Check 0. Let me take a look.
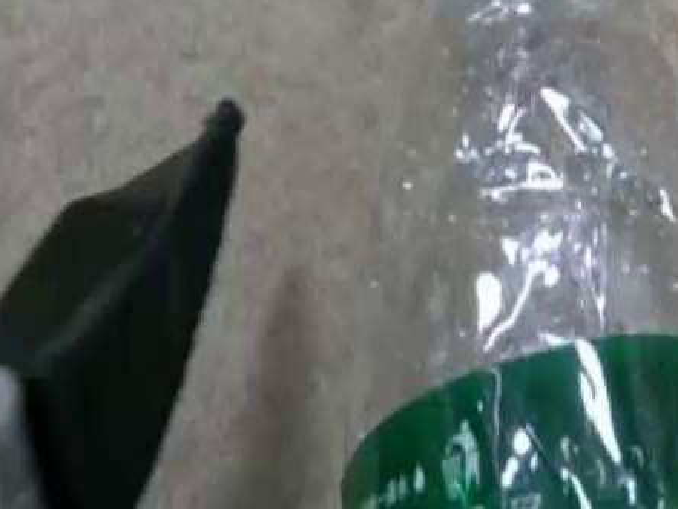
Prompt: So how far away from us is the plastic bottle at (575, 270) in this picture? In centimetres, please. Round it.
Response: Looks like 9 centimetres.

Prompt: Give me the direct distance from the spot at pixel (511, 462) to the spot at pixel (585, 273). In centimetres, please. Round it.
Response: Close to 2 centimetres.

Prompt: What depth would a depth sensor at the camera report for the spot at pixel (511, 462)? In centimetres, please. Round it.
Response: About 8 centimetres.

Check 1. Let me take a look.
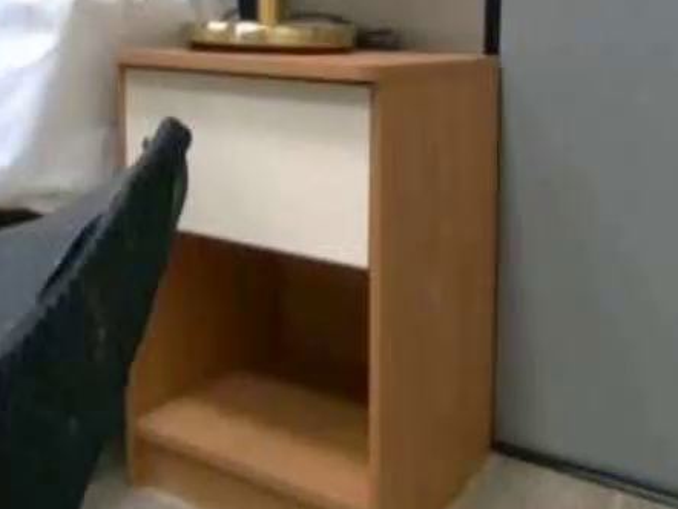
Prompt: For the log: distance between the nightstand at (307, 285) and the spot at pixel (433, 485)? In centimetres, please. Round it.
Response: 34 centimetres

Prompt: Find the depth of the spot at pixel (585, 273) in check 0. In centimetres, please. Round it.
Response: About 9 centimetres.

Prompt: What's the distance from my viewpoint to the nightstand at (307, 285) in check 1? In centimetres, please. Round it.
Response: It's roughly 116 centimetres from the lens.

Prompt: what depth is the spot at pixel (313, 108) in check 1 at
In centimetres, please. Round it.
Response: I'd say 77 centimetres.

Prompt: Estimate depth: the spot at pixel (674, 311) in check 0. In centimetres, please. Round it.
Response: Close to 9 centimetres.

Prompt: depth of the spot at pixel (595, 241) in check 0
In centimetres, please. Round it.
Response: Maybe 9 centimetres.

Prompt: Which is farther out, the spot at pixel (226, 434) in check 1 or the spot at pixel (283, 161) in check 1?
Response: The more distant is the spot at pixel (226, 434) in check 1.

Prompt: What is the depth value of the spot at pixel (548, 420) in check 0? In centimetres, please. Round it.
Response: I'd say 8 centimetres.

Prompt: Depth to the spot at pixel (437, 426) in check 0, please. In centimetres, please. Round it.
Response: Somewhere near 9 centimetres.

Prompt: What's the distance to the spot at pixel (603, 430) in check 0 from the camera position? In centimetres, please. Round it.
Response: The depth is 8 centimetres.

